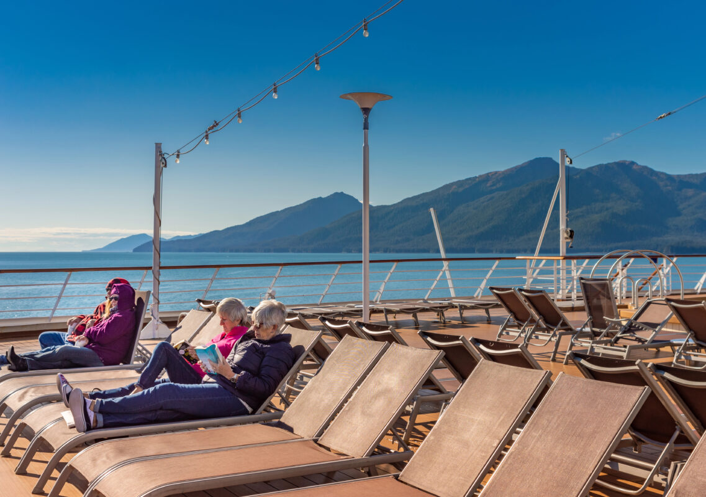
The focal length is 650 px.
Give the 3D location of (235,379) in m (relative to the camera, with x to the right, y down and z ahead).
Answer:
(-0.58, 0.64, 3.19)

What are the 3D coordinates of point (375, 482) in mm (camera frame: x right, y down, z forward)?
(78, 791, 2191)

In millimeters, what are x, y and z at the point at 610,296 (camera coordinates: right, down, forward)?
(2320, 429, 5848)

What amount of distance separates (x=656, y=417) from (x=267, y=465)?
1.43 metres

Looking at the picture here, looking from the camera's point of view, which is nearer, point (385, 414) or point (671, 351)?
point (385, 414)

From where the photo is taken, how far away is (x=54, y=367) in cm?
422

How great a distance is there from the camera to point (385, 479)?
2.23 meters

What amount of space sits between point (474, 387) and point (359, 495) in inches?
24.0

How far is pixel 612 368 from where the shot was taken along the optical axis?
2.39 meters

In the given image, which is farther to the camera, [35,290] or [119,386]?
[35,290]

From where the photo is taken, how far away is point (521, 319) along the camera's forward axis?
21.1 feet

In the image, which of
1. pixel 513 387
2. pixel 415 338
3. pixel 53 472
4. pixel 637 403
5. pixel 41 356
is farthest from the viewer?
pixel 415 338

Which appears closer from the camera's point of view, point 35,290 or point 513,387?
point 513,387

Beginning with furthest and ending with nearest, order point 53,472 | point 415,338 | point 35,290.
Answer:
point 35,290
point 415,338
point 53,472

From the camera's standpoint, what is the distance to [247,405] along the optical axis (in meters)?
3.20

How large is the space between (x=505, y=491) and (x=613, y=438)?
35 cm

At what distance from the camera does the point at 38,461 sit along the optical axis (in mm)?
3125

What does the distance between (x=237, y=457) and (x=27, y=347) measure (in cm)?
515

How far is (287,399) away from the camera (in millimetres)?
4191

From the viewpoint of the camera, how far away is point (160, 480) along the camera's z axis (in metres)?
2.10

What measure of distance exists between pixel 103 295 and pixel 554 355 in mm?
3788

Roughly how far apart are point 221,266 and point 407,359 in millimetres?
5571

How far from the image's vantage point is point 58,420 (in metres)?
2.89
